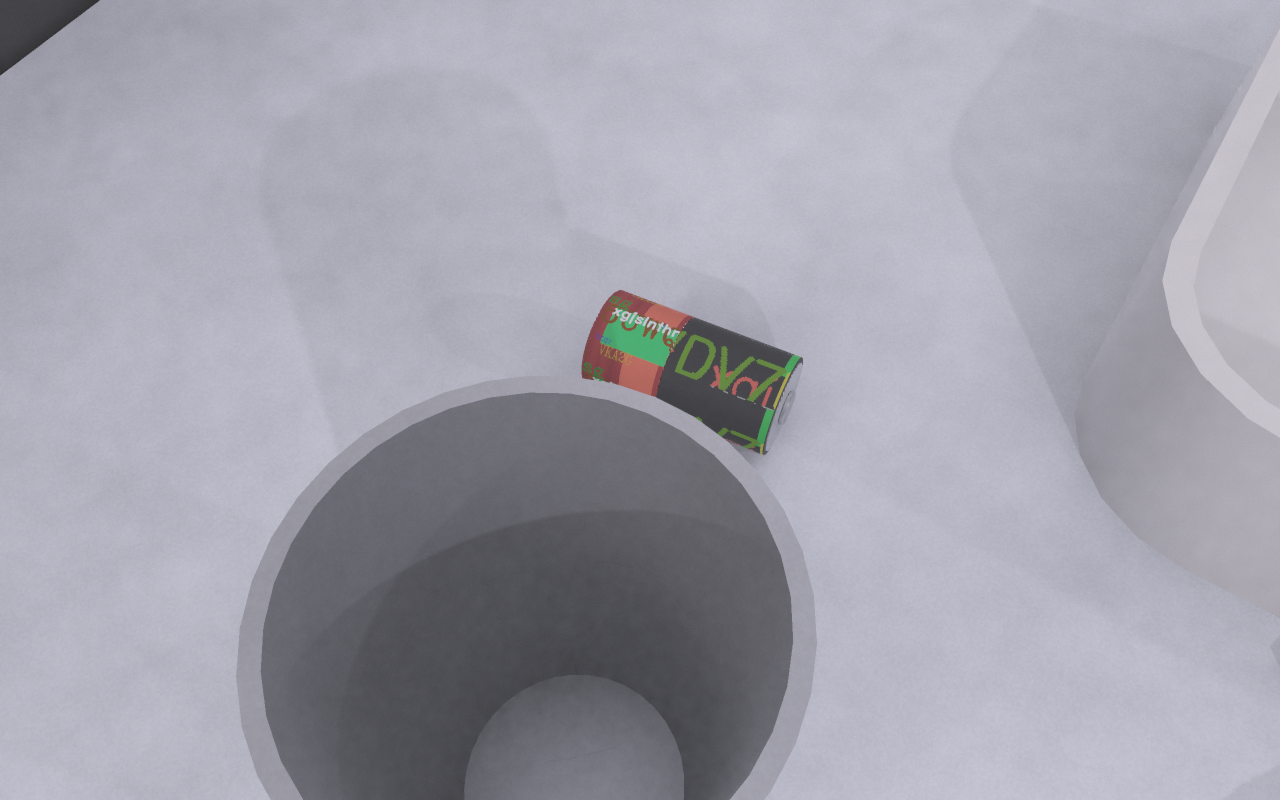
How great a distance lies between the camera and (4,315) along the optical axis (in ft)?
0.934

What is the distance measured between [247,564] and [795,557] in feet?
0.520

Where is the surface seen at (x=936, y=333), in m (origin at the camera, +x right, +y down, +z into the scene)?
(0.081, -0.018, 0.279)

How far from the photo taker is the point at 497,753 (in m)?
0.214

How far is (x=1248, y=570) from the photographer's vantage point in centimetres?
22.8

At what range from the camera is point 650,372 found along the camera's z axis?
0.809 ft

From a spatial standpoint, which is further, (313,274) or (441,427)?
(313,274)

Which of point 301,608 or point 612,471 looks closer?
point 301,608

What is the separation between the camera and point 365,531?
0.152 meters

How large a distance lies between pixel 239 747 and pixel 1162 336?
21.7 centimetres

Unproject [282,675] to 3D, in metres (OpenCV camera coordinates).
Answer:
(-0.047, 0.036, 0.133)

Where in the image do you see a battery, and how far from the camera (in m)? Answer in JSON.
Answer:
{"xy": [694, 368], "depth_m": 0.243}

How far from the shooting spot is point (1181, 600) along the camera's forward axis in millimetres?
236

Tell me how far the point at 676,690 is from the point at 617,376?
8.1cm

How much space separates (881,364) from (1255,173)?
0.456 ft

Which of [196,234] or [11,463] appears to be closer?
[11,463]

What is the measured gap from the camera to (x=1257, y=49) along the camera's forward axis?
343 mm

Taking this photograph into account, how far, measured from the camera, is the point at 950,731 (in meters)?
0.220
